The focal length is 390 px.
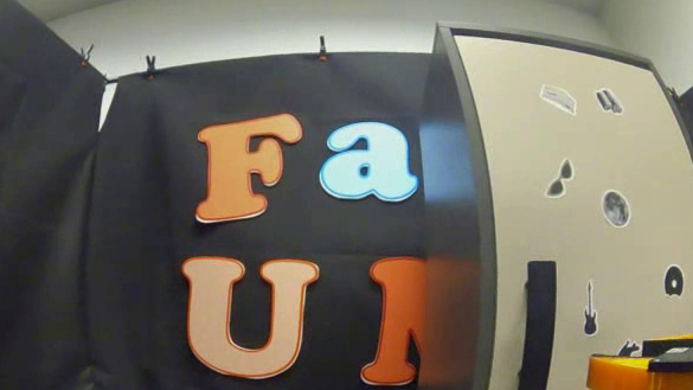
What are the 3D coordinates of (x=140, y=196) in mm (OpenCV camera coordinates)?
(-518, -7, 857)

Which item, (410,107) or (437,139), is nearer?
(437,139)

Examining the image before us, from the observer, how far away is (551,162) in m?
0.389

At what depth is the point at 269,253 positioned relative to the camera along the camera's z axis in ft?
2.663

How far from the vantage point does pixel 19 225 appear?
557mm

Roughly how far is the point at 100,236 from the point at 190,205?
248 millimetres

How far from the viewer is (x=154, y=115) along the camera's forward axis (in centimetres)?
96.7

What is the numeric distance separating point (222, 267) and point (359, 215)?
336 millimetres

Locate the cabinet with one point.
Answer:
(598, 260)

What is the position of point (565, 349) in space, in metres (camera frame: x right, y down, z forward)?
(0.241, 0.164, 0.315)

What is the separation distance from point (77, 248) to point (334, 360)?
674 millimetres

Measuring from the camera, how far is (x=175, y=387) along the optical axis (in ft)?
2.320

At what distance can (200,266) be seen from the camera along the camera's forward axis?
2.618 feet

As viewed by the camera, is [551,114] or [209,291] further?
[209,291]

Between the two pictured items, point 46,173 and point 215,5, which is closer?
point 46,173

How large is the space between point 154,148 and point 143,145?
0.033 meters

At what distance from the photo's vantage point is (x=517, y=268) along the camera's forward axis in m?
0.349

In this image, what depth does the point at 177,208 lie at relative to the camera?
33.98 inches
